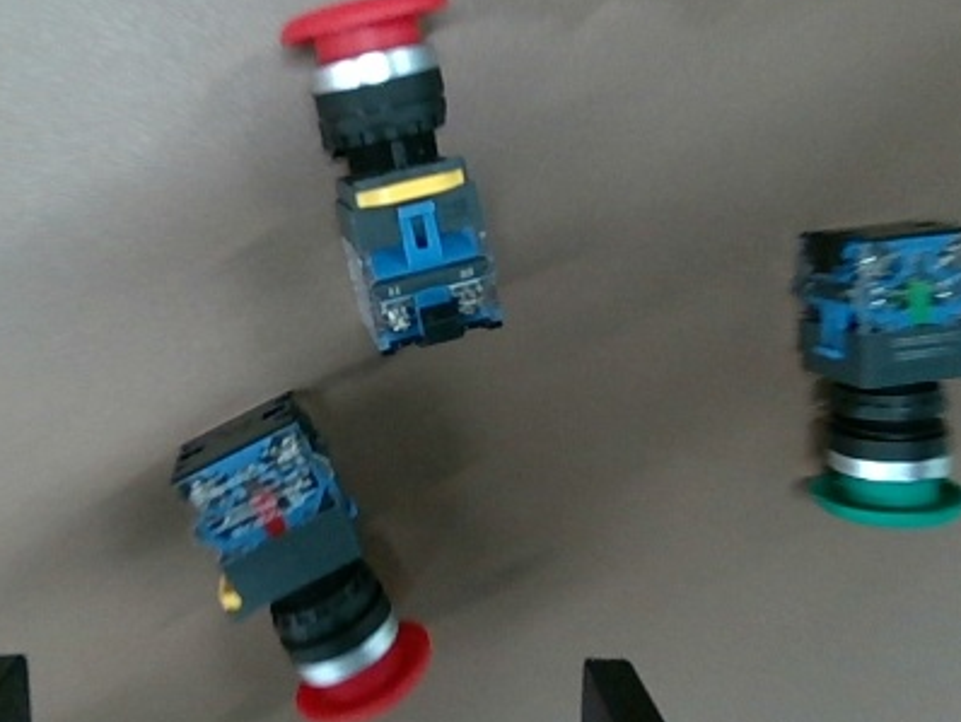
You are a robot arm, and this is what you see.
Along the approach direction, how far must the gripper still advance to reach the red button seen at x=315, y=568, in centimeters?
6
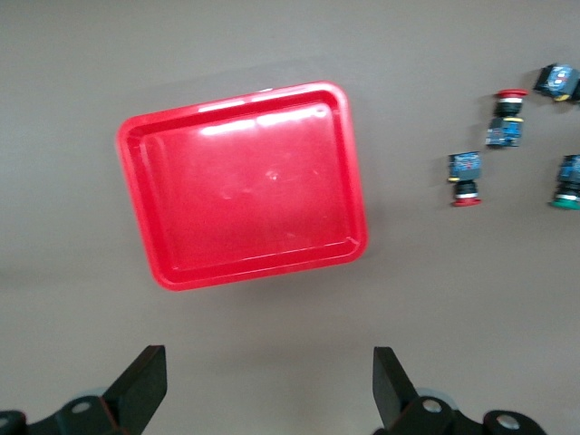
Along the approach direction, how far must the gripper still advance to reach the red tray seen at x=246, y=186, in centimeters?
38
